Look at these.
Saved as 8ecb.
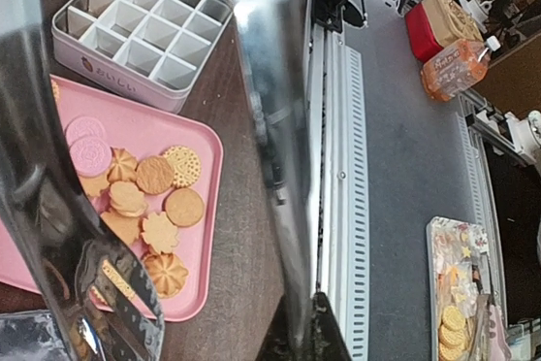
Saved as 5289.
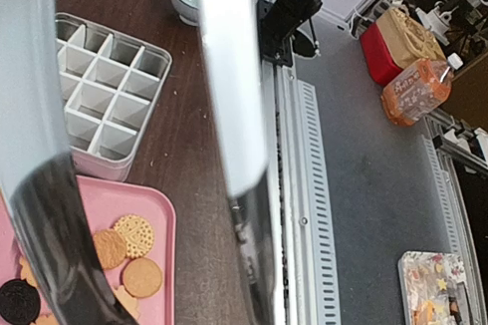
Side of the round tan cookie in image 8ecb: left.
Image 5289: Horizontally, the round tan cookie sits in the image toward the left.
